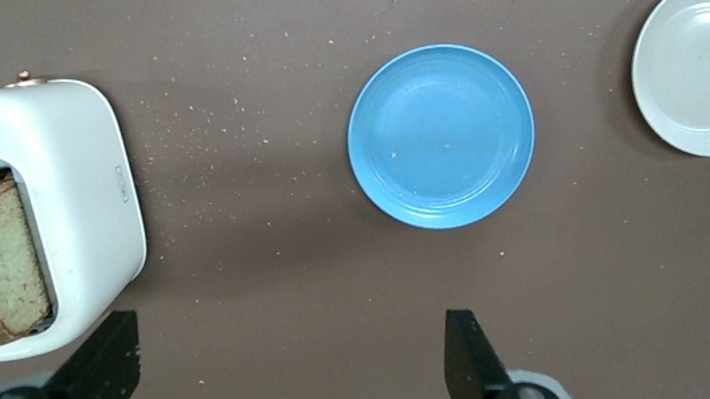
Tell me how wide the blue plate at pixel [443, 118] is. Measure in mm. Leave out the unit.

197

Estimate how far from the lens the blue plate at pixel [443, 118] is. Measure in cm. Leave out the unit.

56.2

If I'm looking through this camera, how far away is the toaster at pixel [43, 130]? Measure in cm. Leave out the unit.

41.6

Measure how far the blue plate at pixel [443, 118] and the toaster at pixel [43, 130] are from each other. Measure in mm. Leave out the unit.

383

